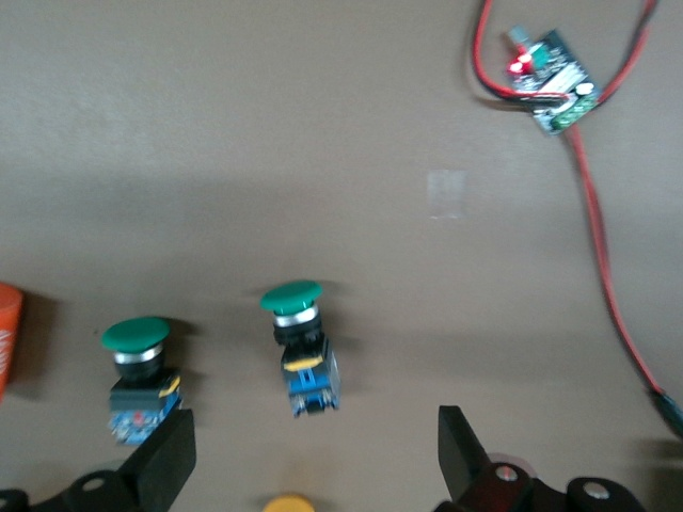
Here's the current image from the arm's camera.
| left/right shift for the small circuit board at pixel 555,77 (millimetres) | 131 to the right |
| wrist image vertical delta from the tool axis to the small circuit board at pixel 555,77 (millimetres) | 161 up |
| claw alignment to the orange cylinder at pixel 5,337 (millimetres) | 204 to the left and 5 up |
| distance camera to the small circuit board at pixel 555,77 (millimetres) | 236 |
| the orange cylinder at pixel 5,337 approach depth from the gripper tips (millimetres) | 95 |
